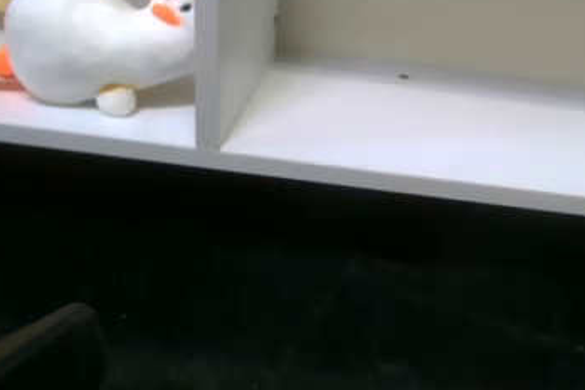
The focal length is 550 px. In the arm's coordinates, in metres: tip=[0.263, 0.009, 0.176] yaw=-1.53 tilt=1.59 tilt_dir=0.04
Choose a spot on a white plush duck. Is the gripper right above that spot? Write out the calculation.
White plush duck: pixel (100, 34)
Where the gripper would land: below the picture
Error right in the picture ≈ -0.156 m
Error up in the picture ≈ 0.238 m
Picture right, in the arm's axes = (cos(yaw), sin(yaw)) = (cos(-1.53), sin(-1.53)) = (0.041, -0.999)
Picture up, in the arm's axes = (-sin(yaw), cos(yaw)) = (0.999, 0.041)
Move = error right × picture right + error up × picture up = -0.156 × (0.041, -0.999) + 0.238 × (0.999, 0.041) = (0.231, 0.166) m
Goal = tip + move = (0.263, 0.009) + (0.231, 0.166) = (0.494, 0.175) m
Distance to move = √(0.231² + 0.166²) = 0.284 m
Lined up (within 0.02 m)? 0.284 ≥ 0.02, so no
